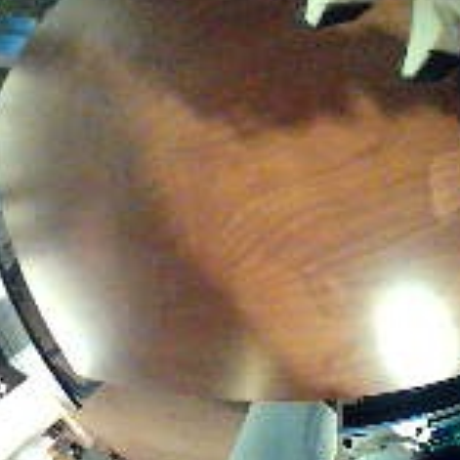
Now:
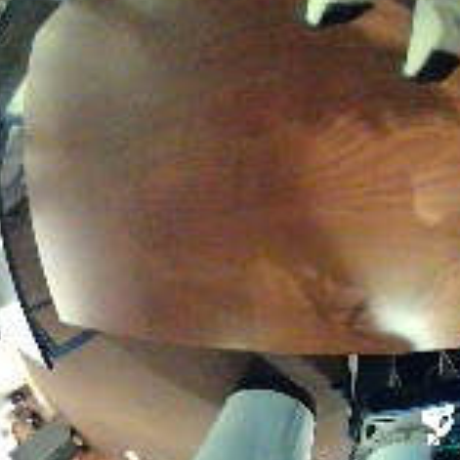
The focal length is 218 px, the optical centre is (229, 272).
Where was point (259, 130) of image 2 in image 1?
[168, 244]
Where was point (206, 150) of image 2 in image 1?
[138, 262]
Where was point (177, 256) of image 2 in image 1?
[143, 336]
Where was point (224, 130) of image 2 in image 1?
[144, 245]
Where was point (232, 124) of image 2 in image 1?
[149, 240]
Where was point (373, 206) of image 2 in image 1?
[271, 298]
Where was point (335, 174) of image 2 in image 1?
[233, 276]
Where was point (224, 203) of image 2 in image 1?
[161, 301]
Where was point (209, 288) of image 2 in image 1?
[171, 358]
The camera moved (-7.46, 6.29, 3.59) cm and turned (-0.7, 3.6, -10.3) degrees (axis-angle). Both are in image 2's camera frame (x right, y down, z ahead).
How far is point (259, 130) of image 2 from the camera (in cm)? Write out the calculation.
Match in image 1: (168, 244)
Lens distortion: too large to triangulate
Depth by eye ≈ 13.2 cm
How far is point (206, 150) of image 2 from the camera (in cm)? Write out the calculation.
Match in image 1: (138, 262)
Lens distortion: too large to triangulate
Depth by eye ≈ 14.9 cm
